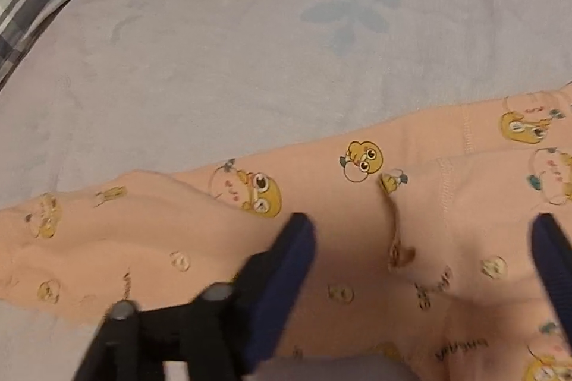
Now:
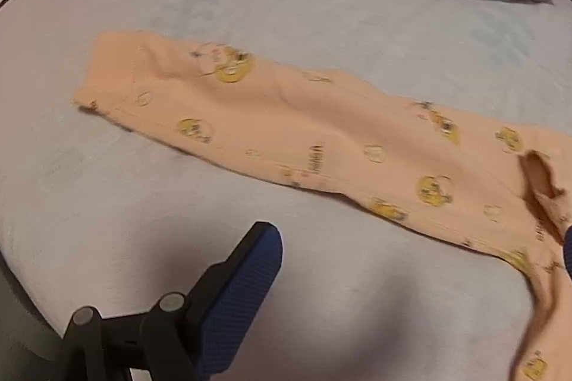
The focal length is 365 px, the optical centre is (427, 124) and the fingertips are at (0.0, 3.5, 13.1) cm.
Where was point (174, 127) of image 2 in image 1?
[36, 296]
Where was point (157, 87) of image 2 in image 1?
[23, 257]
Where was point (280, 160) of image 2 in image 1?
[107, 299]
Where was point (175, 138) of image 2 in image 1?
[41, 305]
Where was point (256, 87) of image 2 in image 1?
[66, 232]
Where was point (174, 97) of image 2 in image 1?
[33, 264]
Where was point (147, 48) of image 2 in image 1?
[4, 227]
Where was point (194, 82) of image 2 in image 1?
[38, 244]
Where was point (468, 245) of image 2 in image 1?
[303, 358]
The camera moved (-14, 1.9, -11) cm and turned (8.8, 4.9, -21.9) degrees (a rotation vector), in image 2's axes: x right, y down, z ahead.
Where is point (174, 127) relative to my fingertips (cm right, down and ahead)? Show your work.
Same point in image 1: (36, 296)
Lens distortion: too large to triangulate
Estimated depth ≈ 18.6 cm
Right of the camera ≈ -15.7 cm
Down from the camera ≈ 0.2 cm
From the fingertips = (right, down, depth) - fingertips = (-15.7, 0.2, 18.6) - (0.0, 3.5, 13.1) = (-15.7, -3.3, 5.5) cm
Between the fingers? no
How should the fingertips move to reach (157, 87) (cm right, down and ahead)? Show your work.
Same point in image 1: (23, 257)
Lens distortion: too large to triangulate
Estimated depth ≈ 19.4 cm
Right of the camera ≈ -18.1 cm
Down from the camera ≈ -2.5 cm
From the fingertips = (right, down, depth) - fingertips = (-18.1, -2.5, 19.4) - (0.0, 3.5, 13.1) = (-18.1, -6.0, 6.3) cm
Between the fingers? no
